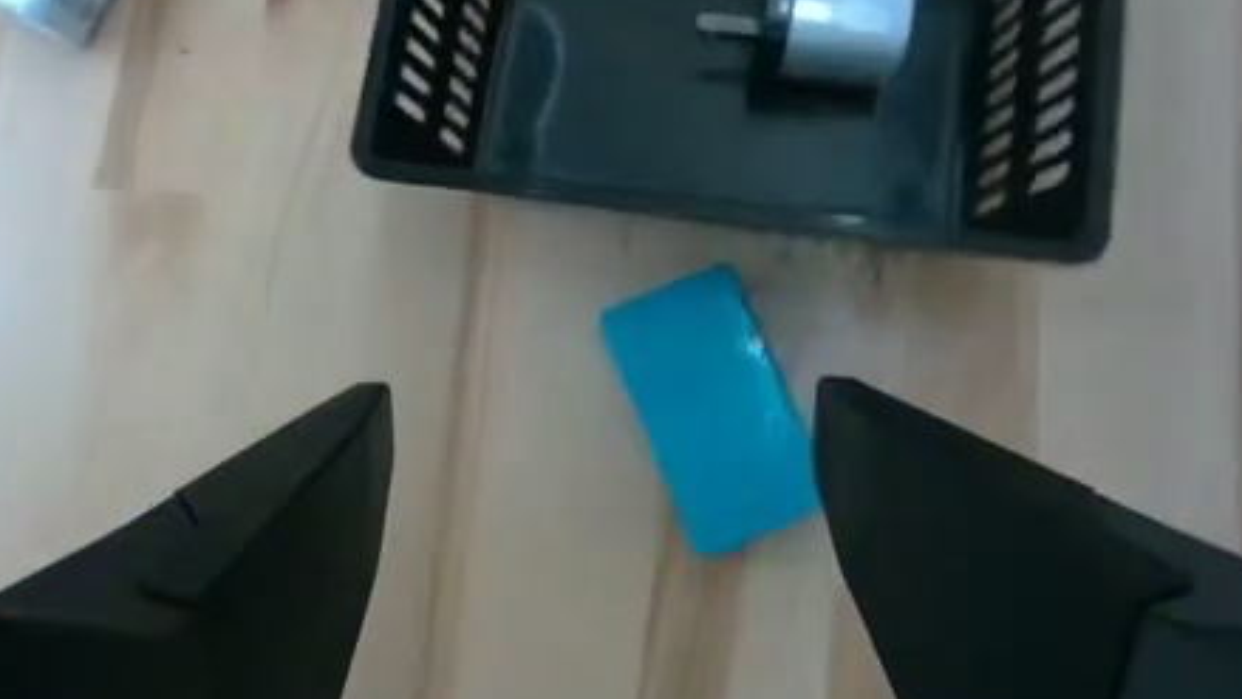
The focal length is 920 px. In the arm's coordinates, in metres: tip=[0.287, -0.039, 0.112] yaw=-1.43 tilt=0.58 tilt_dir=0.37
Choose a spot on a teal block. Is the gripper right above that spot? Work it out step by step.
Teal block: at (711, 408)
Where the gripper would land: (639, 435)
Error right in the image ≈ 0.017 m
Error up in the image ≈ 0.006 m
Image right, in the arm's axes = (cos(yaw), sin(yaw)) = (cos(-1.43), sin(-1.43)) = (0.140, -0.990)
Image up, in the arm's axes = (-sin(yaw), cos(yaw)) = (0.990, 0.140)
Move = error right × image right + error up × image up = 0.017 × (0.140, -0.990) + 0.006 × (0.990, 0.140) = (0.008, -0.016) m
New position = tip + move = (0.287, -0.039) + (0.008, -0.016) = (0.295, -0.055) m
Distance to move = √(0.008² + (-0.016)²) = 0.018 m
Lined up (within 0.02 m)? 0.018 < 0.02, so yes
